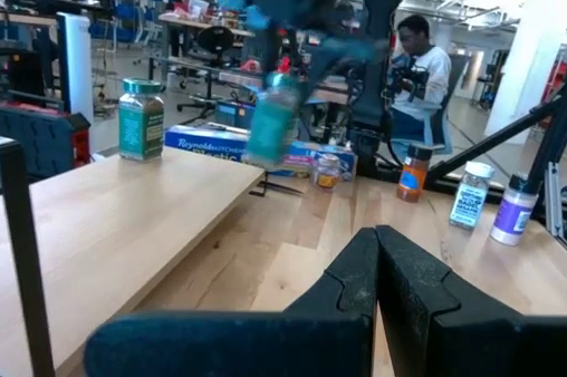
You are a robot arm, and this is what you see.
Q: Shove the white lid away from the green-lidded spice jar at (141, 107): does it go left or right in this picture?
A: Right.
Q: Where would you grab the green-lidded spice jar, its right or left side, to pull it out toward the nearest side edge of the image?
A: Left.
Q: If only the right half of the picture were kept, would the white lid be cropped out?
A: No.
Q: If this image loads line by line from the top down, which of the green-lidded spice jar or the white lid appears on screen first?
A: The green-lidded spice jar.
